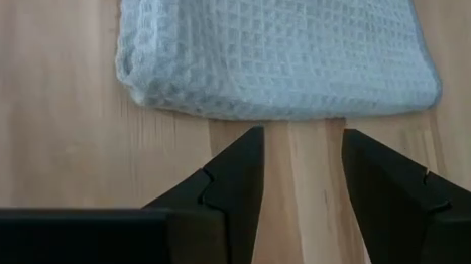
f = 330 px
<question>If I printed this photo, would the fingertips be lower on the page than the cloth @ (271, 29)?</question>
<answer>Yes.</answer>
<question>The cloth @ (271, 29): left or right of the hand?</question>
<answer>I'd say left.</answer>
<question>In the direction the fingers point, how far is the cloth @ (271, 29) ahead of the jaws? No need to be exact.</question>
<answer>It's 9 cm.</answer>
